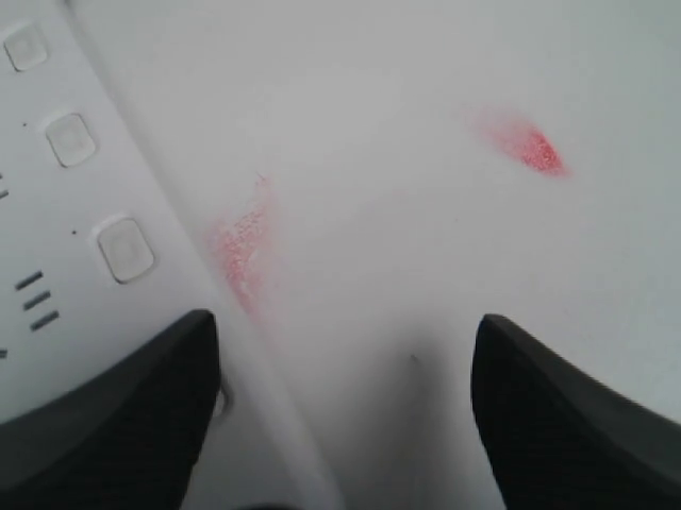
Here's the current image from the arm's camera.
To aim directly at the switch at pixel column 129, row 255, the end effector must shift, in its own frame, up.
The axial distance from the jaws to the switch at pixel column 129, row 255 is 0.023 m.
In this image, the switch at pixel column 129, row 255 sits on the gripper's left.
